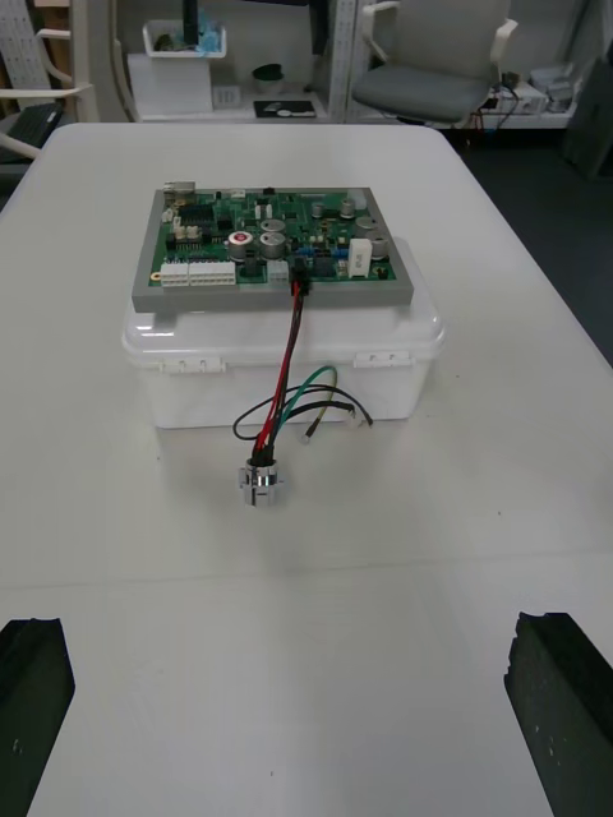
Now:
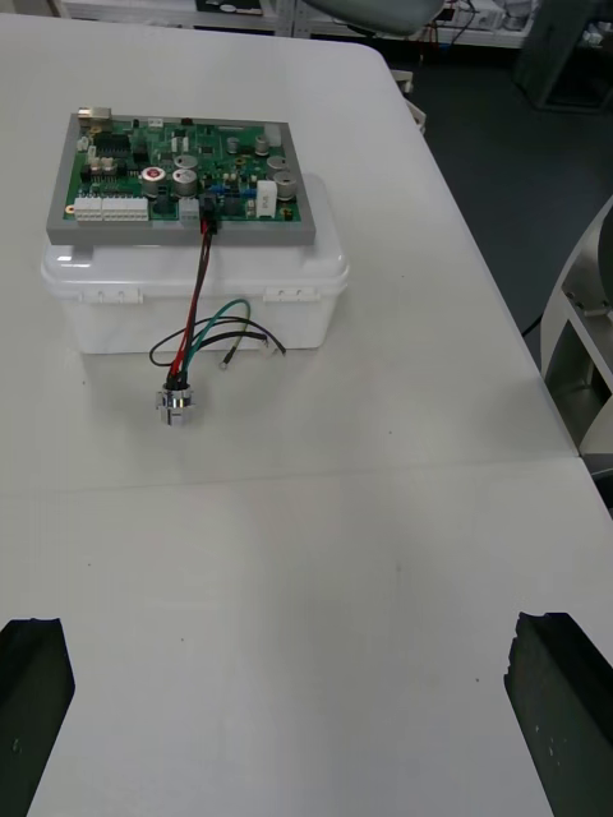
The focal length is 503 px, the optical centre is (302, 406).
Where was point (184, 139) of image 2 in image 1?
[267, 207]
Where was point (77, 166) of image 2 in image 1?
[162, 235]
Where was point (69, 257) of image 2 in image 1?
[150, 326]
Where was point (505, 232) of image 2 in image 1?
[570, 299]
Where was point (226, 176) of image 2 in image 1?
[313, 239]
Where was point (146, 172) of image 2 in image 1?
[232, 237]
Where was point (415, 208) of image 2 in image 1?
[495, 271]
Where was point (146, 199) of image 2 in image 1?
[233, 263]
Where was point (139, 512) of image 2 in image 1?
[219, 607]
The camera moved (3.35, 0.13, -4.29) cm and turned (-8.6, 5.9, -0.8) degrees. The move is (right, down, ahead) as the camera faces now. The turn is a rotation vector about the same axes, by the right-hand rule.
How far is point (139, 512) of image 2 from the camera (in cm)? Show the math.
Match in image 1: (219, 607)
Lens distortion: small
Without the rotation = (219, 607) rotated by (8.6, -5.9, 0.8) degrees = (168, 526)
Disparity in x = 168 - 139 = 29 px
Pixels from centre = 168 - 302 = -134 px
Depth = (focal length · move right - pixels from centre · move ahead) / disparity = (503 · 3.35 - (-134) · (-4.29)) / 29 = (1685.05 - 574.86) / 29 = 1110.19 / 29 = 38.3 cm
